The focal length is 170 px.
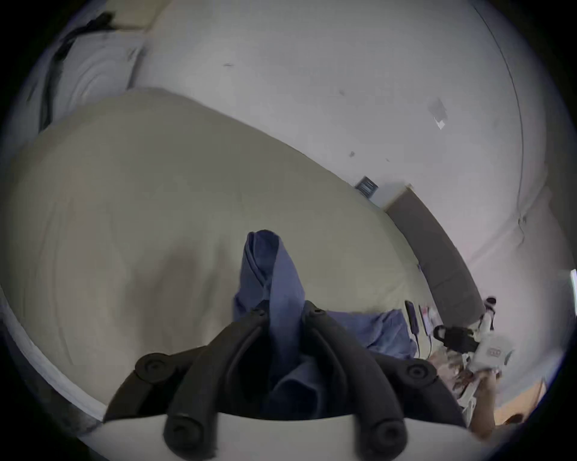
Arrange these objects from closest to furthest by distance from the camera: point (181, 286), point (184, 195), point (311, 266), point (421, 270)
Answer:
point (181, 286)
point (184, 195)
point (311, 266)
point (421, 270)

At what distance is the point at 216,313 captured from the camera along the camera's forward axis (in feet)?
0.718

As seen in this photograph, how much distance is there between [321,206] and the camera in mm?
615

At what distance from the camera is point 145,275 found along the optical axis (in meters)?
0.187

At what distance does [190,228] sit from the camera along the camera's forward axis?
0.912ft

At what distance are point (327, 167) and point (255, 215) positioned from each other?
924 millimetres

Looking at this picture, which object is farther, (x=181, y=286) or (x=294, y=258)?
(x=294, y=258)

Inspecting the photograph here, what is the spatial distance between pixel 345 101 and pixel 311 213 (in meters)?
0.816

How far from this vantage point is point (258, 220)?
38.9 cm

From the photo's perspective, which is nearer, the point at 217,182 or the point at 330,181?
the point at 217,182

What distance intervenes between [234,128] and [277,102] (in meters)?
0.306

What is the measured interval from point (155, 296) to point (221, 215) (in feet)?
0.680

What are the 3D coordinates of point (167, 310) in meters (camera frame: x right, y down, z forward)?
(-0.168, 0.110, 0.180)

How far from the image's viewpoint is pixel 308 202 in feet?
1.892

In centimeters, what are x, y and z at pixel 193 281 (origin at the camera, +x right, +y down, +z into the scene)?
(-14.6, 7.8, 22.7)

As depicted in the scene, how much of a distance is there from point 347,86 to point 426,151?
859 mm

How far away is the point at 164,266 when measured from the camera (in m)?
0.213

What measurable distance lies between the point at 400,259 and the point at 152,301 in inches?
36.27

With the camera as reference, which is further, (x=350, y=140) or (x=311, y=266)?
(x=350, y=140)

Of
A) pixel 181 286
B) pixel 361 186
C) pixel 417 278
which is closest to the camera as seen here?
pixel 181 286

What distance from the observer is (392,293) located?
0.506 metres

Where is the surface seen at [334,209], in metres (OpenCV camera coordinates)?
(0.184, -0.085, 0.662)

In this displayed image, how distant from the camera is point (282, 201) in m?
0.494
